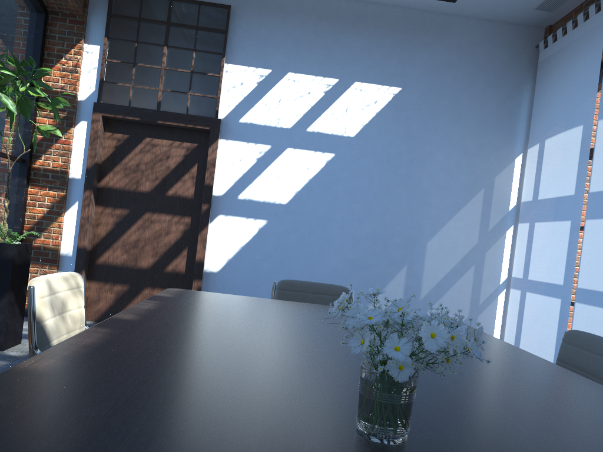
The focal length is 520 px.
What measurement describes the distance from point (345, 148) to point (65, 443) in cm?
540

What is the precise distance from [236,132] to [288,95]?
2.40 ft

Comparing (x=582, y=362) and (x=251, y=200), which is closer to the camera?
(x=582, y=362)

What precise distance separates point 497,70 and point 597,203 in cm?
226

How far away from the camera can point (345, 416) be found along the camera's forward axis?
1176mm

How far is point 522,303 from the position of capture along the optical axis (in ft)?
18.8

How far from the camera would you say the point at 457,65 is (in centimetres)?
605

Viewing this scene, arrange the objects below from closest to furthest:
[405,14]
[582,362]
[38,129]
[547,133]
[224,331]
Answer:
1. [224,331]
2. [582,362]
3. [38,129]
4. [547,133]
5. [405,14]

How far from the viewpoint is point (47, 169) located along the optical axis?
5.74 meters

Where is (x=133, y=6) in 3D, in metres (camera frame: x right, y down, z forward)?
(-1.86, -2.66, 5.77)

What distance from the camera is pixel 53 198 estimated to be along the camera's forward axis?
18.9 feet

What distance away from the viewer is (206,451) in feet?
2.97

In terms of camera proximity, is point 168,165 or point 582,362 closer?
point 582,362

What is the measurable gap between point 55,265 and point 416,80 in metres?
4.58

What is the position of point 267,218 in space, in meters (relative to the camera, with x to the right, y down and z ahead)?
(-0.39, -0.32, 5.96)

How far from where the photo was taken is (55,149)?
5.74m

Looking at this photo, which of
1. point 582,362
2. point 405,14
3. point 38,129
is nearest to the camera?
point 582,362

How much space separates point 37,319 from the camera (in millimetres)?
2010

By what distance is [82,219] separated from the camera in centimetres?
574

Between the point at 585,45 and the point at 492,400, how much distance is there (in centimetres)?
489

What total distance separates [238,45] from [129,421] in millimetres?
5569

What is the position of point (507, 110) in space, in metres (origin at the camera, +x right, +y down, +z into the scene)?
(2.41, -1.59, 6.10)

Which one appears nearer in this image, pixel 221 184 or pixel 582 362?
pixel 582 362
